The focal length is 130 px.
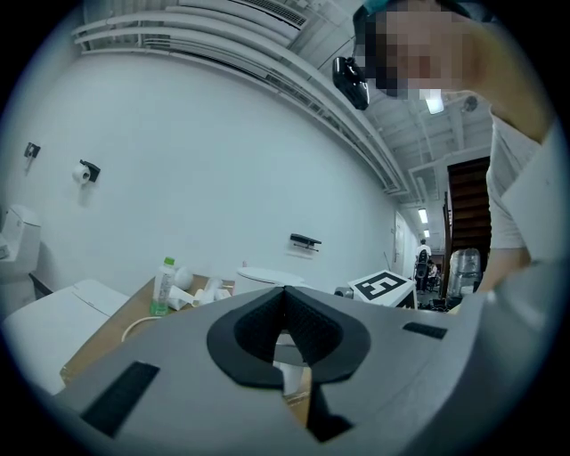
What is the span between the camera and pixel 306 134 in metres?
1.33

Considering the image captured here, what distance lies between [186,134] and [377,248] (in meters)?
2.84

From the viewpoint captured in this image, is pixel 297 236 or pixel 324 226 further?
pixel 324 226

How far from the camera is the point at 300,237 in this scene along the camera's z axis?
1137 mm

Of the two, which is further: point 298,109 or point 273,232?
point 298,109

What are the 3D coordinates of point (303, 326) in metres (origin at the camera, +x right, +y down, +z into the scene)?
(0.014, 0.071, 0.081)

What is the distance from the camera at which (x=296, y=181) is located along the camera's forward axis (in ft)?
3.95

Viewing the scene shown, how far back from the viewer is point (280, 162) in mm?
1128

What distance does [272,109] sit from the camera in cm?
111.9

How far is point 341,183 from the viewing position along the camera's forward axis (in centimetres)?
156.8

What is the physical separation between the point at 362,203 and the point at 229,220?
1.80 m

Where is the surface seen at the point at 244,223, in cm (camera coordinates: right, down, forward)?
(-28.6, -2.1, 95.0)

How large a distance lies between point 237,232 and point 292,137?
1.08 meters

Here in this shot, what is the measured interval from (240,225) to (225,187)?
0.968 feet

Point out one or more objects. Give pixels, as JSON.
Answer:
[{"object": "bottle", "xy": [162, 286]}]

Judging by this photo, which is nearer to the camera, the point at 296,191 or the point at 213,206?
the point at 213,206

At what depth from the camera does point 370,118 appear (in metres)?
1.40

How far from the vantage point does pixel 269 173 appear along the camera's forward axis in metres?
1.07
